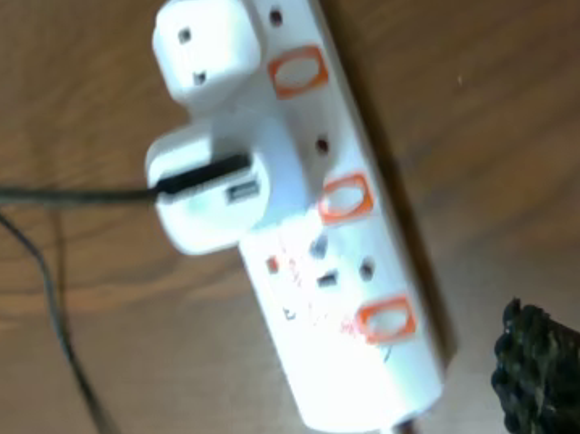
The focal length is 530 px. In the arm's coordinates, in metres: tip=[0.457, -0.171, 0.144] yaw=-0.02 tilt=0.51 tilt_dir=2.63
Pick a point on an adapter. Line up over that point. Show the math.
Adapter: at (210, 197)
Spot straight below the gripper: (366, 210)
Gap right in the picture ≈ -0.051 m
Gap up in the picture ≈ 0.007 m
Picture right, in the arm's axes = (cos(yaw), sin(yaw)) = (cos(-0.02), sin(-0.02)) = (1.000, -0.020)
Picture up, in the arm's axes = (-sin(yaw), cos(yaw)) = (0.020, 1.000)
Move = gap right × picture right + gap up × picture up = -0.051 × (1.000, -0.020) + 0.007 × (0.020, 1.000) = (-0.051, 0.008) m
Target = tip + move = (0.457, -0.171) + (-0.051, 0.008) = (0.406, -0.163) m
Length of the move = √((-0.051)² + 0.008²) = 0.052 m
Lined up before the move (within 0.02 m)? 0.052 ≥ 0.02, so no
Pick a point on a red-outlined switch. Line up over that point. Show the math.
Red-outlined switch: at (349, 197)
Spot straight below the gripper: (366, 210)
Gap right in the picture ≈ -0.006 m
Gap up in the picture ≈ 0.005 m
Picture right, in the arm's axes = (cos(yaw), sin(yaw)) = (cos(-0.02), sin(-0.02)) = (1.000, -0.020)
Picture up, in the arm's axes = (-sin(yaw), cos(yaw)) = (0.020, 1.000)
Move = gap right × picture right + gap up × picture up = -0.006 × (1.000, -0.020) + 0.005 × (0.020, 1.000) = (-0.006, 0.005) m
Target = tip + move = (0.457, -0.171) + (-0.006, 0.005) = (0.451, -0.166) m
Length of the move = √((-0.006)² + 0.005²) = 0.008 m
Lined up before the move (within 0.02 m)? 0.008 < 0.02, so yes
